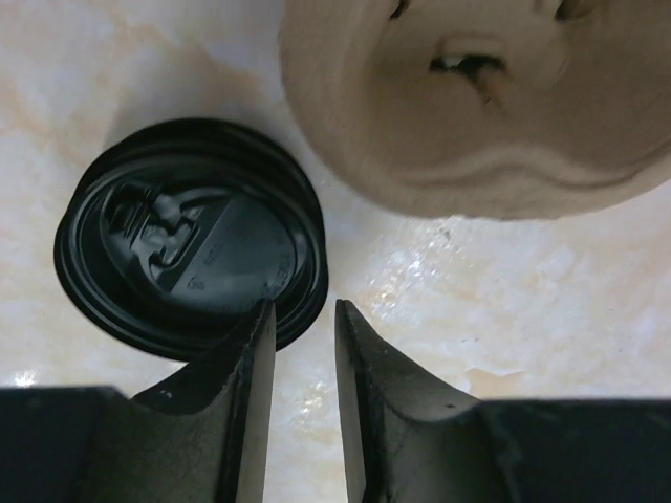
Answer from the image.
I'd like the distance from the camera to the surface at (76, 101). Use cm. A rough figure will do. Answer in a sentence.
I'd estimate 16 centimetres.
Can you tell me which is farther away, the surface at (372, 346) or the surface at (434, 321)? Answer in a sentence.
The surface at (434, 321) is further away.
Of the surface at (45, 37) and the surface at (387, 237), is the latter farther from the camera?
Yes.
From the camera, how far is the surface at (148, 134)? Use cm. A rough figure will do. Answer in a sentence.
It's 15 centimetres away.
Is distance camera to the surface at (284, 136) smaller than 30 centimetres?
Yes.
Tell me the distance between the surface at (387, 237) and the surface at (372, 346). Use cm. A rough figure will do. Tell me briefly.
~10 centimetres
